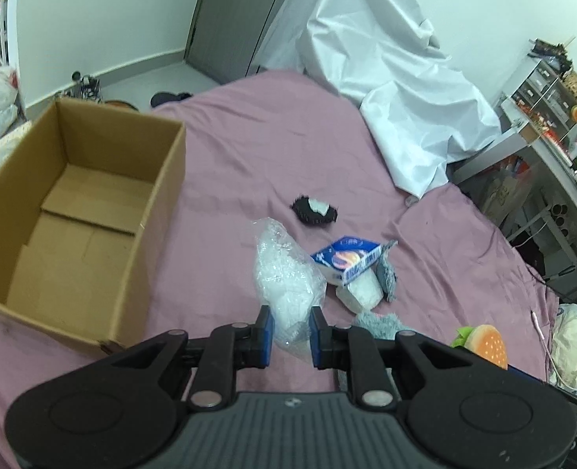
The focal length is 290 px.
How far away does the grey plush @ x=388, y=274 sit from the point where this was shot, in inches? 11.2 in.
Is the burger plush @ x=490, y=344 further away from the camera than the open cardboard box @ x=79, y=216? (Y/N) N.
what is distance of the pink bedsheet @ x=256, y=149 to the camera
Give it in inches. 15.5 in.
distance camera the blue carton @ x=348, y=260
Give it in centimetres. 28.5 cm.
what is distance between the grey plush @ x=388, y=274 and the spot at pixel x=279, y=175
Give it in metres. 0.188 m.
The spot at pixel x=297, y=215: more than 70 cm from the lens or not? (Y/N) N.
